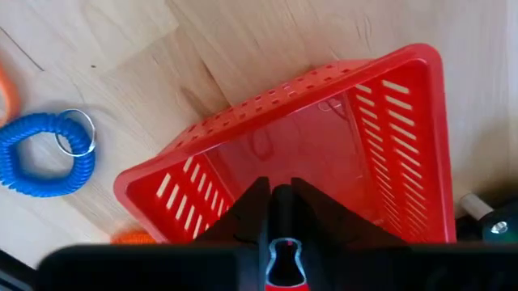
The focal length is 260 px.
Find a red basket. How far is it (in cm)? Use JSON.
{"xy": [342, 129], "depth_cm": 15.0}
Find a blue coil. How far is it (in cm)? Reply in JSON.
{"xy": [36, 124], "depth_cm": 12.7}
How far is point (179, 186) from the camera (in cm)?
12.2
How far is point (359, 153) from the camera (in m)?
0.16
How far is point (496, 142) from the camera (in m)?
0.17
